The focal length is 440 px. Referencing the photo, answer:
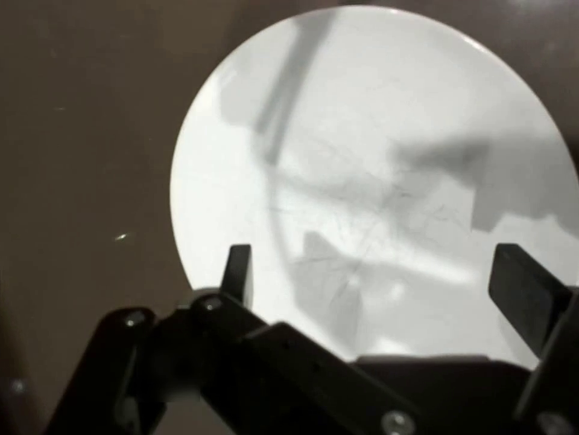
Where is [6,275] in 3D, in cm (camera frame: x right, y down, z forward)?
(-24.8, 5.1, 39.0)

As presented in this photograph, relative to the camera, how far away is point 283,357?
3.47 inches

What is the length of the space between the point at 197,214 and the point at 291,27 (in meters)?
0.121

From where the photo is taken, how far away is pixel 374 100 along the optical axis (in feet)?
0.668

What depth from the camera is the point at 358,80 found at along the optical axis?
0.670 feet

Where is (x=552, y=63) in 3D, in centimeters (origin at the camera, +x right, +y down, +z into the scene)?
(10.1, -5.9, 16.9)

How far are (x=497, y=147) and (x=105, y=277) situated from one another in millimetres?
278

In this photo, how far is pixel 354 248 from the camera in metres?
0.230

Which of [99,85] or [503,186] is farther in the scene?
[99,85]

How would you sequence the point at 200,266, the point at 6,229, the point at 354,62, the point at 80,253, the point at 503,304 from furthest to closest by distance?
the point at 6,229, the point at 80,253, the point at 200,266, the point at 354,62, the point at 503,304

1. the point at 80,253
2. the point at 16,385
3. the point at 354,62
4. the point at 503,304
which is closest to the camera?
the point at 503,304

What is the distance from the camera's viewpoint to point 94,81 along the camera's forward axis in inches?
11.21

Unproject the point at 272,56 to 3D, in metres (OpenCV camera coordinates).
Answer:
(-0.009, -0.080, 0.221)

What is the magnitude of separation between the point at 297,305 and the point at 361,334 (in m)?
0.040

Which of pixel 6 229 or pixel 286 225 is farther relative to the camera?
pixel 6 229

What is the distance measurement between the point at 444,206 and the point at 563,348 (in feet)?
0.386

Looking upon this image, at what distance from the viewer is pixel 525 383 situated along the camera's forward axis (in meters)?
0.087

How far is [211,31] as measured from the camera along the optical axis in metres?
0.236

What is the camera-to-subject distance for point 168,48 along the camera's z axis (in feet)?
0.824

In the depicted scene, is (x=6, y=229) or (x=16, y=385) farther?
(x=16, y=385)

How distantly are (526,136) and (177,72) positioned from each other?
183mm

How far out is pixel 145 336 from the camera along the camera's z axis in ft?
0.337

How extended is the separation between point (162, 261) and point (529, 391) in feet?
0.844
